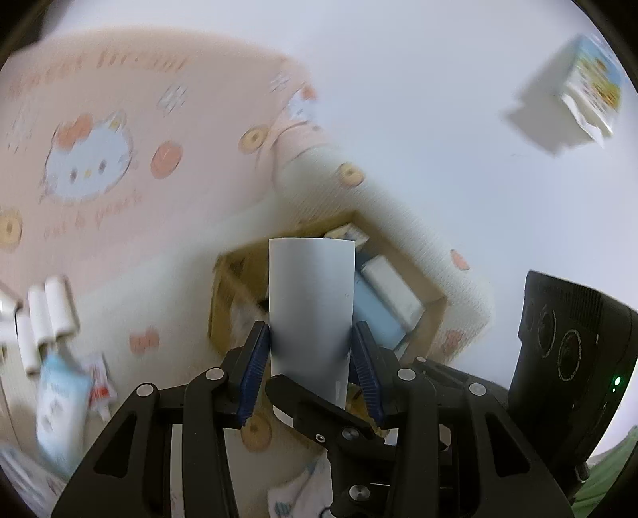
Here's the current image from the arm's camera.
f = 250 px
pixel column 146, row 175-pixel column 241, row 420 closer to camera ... Pixel column 241, row 420
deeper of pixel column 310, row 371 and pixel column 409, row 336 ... Pixel column 409, row 336
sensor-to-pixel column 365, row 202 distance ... 0.442 m
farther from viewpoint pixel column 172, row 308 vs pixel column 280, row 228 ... Pixel column 280, row 228
